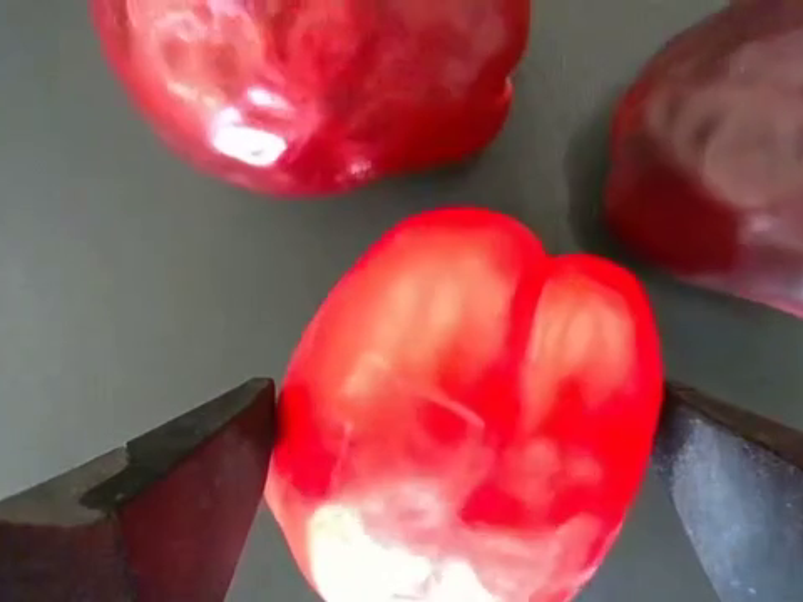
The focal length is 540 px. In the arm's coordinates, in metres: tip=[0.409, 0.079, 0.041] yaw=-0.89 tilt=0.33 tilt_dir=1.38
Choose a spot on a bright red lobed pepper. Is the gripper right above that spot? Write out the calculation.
Bright red lobed pepper: at (475, 402)
Where the gripper would land: (462, 400)
Gap right in the image: about 0.005 m
Gap up in the image: about 0.006 m
Image right, in the arm's axes = (cos(yaw), sin(yaw)) = (cos(-0.89), sin(-0.89)) = (0.629, -0.777)
Image up, in the arm's axes = (-sin(yaw), cos(yaw)) = (0.777, 0.629)
Move = gap right * image right + gap up * image up = 0.005 * (0.629, -0.777) + 0.006 * (0.777, 0.629) = (0.008, 0.000) m
Goal = tip + move = (0.409, 0.079) + (0.008, 0.000) = (0.417, 0.079) m
Length of the move = sqrt(0.008^2 + 0.000^2) = 0.008 m
Lined up (within 0.02 m)? 0.008 < 0.02, so yes
